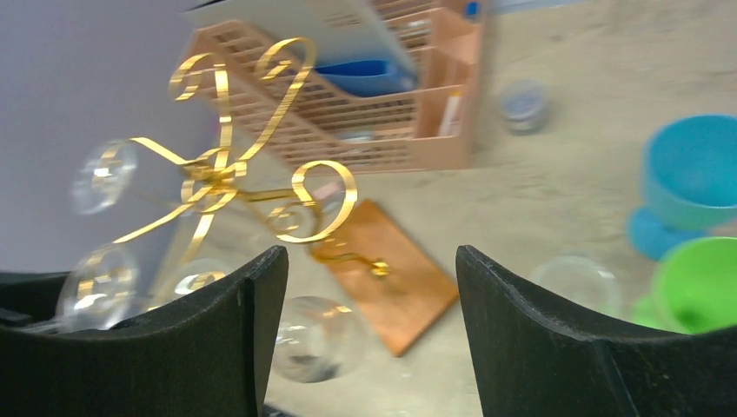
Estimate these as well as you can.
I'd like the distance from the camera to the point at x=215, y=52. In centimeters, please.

52.4

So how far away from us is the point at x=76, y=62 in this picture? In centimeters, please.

65.3

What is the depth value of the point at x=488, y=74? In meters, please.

0.610

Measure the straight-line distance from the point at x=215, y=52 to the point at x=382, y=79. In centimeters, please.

23.7

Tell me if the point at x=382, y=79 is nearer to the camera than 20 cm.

no

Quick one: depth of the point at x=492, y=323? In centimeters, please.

10.5

